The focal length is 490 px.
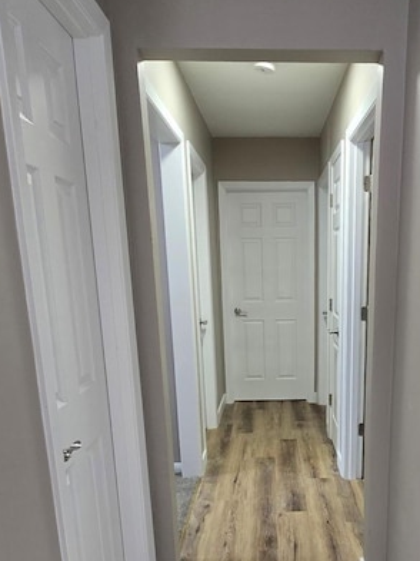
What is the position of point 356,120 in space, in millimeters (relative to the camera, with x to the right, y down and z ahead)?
(735, -747, 2530)

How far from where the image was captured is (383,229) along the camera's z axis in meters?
1.75

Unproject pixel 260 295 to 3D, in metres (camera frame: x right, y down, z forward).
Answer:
(0.50, 0.18, 4.71)

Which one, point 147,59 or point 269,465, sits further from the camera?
point 269,465

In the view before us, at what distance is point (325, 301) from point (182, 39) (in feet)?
9.08

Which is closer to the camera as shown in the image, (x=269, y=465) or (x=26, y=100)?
(x=26, y=100)

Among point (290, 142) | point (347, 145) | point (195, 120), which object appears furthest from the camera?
point (290, 142)

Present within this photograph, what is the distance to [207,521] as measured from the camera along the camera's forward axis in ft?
8.17

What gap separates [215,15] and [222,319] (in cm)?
309

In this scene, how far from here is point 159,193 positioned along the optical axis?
3259 millimetres

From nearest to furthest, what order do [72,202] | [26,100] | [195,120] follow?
[26,100] → [72,202] → [195,120]

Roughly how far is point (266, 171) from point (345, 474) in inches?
109

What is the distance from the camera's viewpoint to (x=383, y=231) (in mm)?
1748

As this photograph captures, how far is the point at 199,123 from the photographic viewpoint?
389 cm

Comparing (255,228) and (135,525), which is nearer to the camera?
(135,525)

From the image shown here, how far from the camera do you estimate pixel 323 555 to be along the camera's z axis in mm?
2065

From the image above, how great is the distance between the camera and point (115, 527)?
1.68m

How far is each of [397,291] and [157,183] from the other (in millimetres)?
1889

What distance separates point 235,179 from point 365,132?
7.15 feet

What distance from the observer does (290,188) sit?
15.1 ft

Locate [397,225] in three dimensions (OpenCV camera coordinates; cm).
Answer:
(67, -18, 173)

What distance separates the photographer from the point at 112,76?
177 cm

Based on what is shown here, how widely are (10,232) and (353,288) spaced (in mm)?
2179
